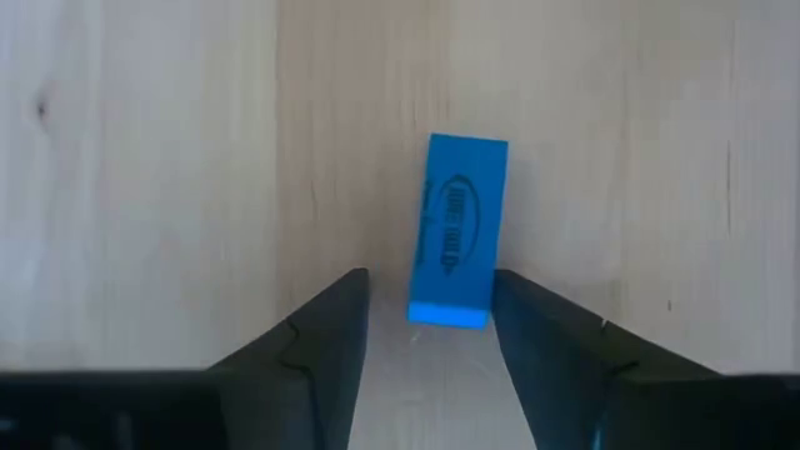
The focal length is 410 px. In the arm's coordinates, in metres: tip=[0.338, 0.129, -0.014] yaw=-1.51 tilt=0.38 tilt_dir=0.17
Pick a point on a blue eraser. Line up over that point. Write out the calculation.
Blue eraser: pixel (456, 231)
Where the gripper would land: (438, 292)
Error right in the picture ~ 0.004 m
Error up in the picture ~ 0.017 m
Picture right, in the arm's axes = (cos(yaw), sin(yaw)) = (cos(-1.51), sin(-1.51)) = (0.061, -0.998)
Picture up, in the arm's axes = (-sin(yaw), cos(yaw)) = (0.998, 0.061)
Move = error right * picture right + error up * picture up = 0.004 * (0.061, -0.998) + 0.017 * (0.998, 0.061) = (0.017, -0.003) m
New position = tip + move = (0.338, 0.129) + (0.017, -0.003) = (0.355, 0.126) m
Distance to move = sqrt(0.017**2 + (-0.003)**2) = 0.017 m
Lined up before the move (within 0.02 m)? 0.017 < 0.02, so yes
